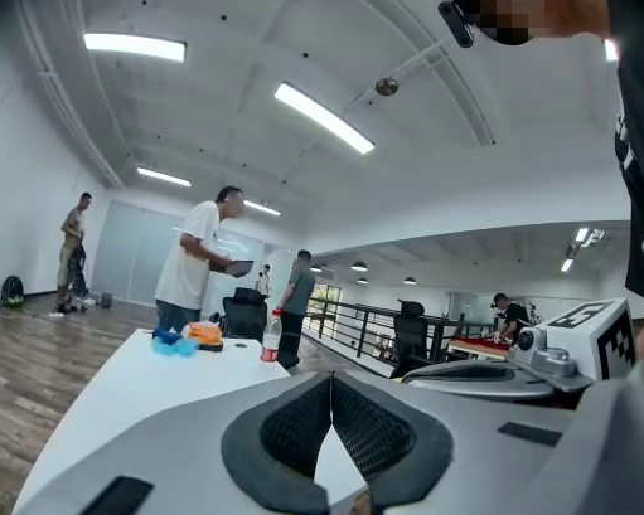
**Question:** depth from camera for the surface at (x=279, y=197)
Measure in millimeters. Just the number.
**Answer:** 5510

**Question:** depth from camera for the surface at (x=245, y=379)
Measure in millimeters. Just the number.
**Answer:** 522

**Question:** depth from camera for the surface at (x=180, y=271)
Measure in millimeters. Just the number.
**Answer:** 1128

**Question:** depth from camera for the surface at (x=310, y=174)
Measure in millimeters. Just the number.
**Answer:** 4376

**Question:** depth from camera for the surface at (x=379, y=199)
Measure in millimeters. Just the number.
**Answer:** 3574

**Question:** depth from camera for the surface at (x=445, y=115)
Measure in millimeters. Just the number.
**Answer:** 2097

